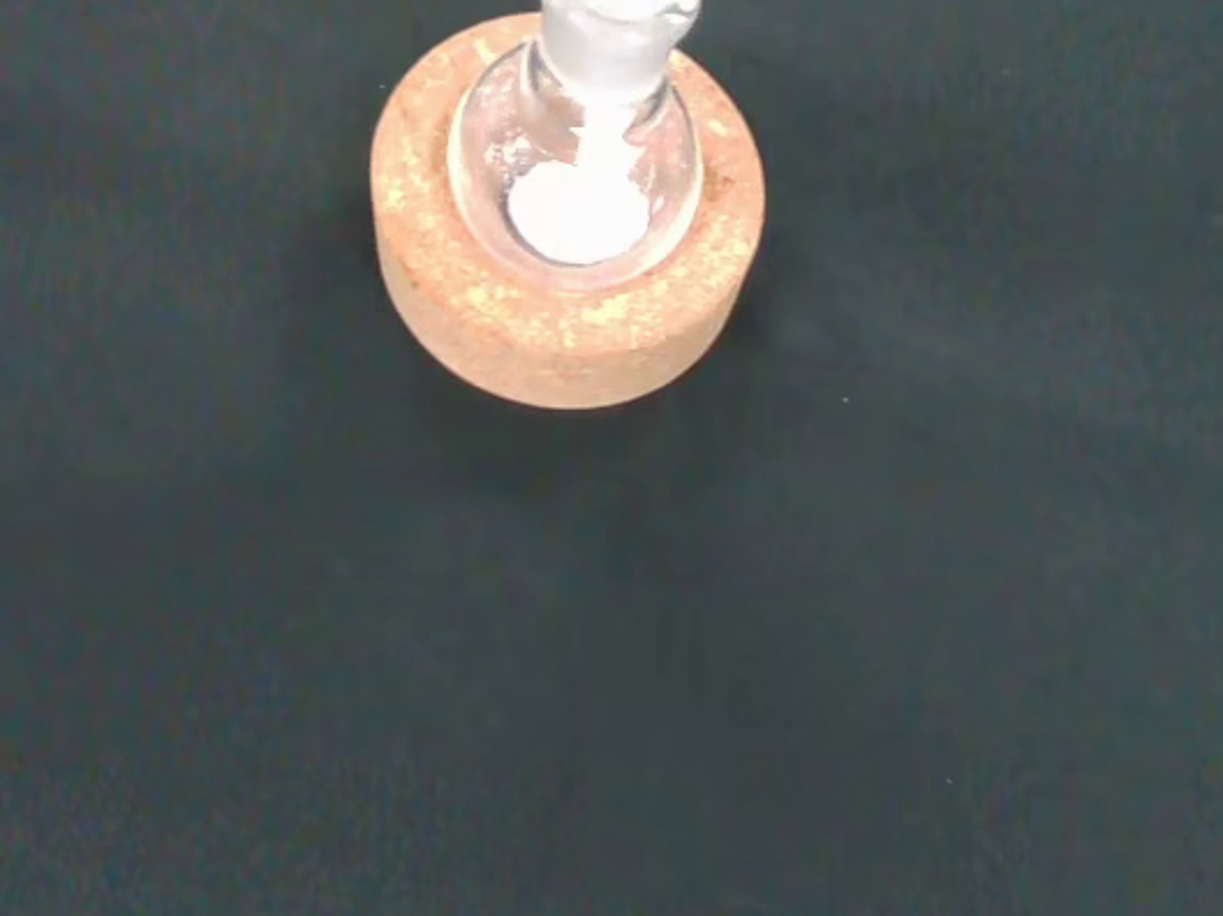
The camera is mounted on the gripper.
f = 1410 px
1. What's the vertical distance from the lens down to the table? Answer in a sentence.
The camera is 0.279 meters above the table.
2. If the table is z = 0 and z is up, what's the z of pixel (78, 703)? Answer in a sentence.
Measured up from the table, pixel (78, 703) is at 0.000 meters.
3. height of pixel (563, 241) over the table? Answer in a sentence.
Measured up from the table, pixel (563, 241) is at 0.033 meters.
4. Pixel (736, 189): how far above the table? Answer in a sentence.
Measured up from the table, pixel (736, 189) is at 0.027 meters.
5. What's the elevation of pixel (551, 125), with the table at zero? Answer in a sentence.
Relative to the table, the height of pixel (551, 125) is 0.053 meters.
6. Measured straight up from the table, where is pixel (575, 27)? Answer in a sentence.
Relative to the table, the height of pixel (575, 27) is 0.086 meters.
